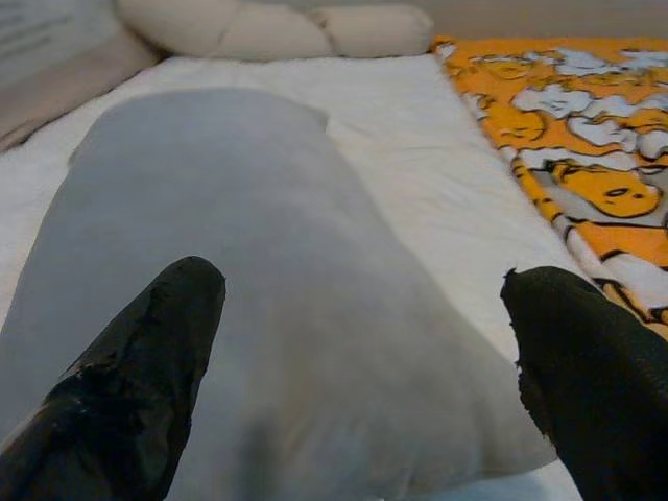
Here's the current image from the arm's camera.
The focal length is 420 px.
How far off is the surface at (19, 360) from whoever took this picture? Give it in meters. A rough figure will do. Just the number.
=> 0.18
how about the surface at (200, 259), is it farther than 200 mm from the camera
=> no
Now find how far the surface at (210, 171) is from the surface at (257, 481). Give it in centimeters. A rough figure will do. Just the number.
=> 17
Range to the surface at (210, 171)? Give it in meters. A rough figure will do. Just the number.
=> 0.25
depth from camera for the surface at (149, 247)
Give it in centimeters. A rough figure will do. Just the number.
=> 20
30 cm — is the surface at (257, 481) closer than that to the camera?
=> yes
